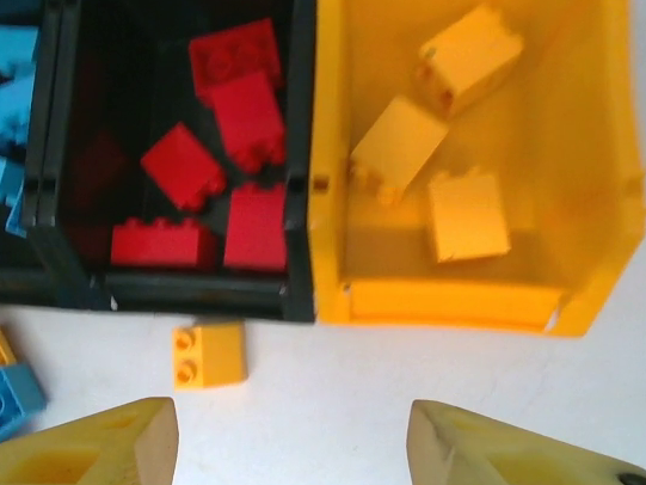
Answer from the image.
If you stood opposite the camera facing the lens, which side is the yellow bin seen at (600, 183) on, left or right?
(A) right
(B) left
(B) left
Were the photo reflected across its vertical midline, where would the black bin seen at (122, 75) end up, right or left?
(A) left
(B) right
(B) right
